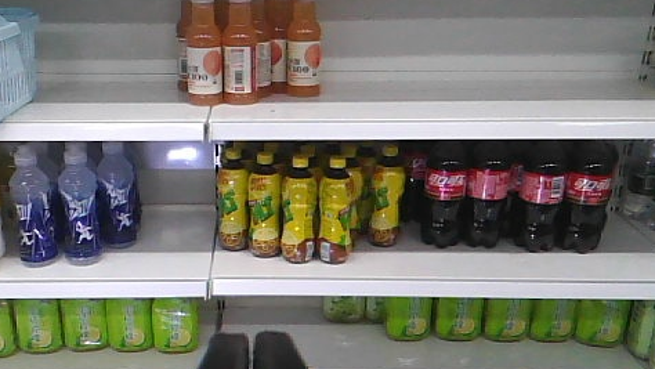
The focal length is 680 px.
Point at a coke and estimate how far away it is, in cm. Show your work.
Pixel: (448, 165)
Edges: (425, 192), (464, 195)
Apparent span = sqrt((464 - 425)^2 + (195 - 192)^2) = 39 px
Actual span: about 6.4 cm
Distance = focal length * actual span / apparent span = 680 * 6.4 / 39 = 111.6 cm
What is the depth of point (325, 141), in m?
1.10
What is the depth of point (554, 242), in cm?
119.0
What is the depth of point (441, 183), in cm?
116.2
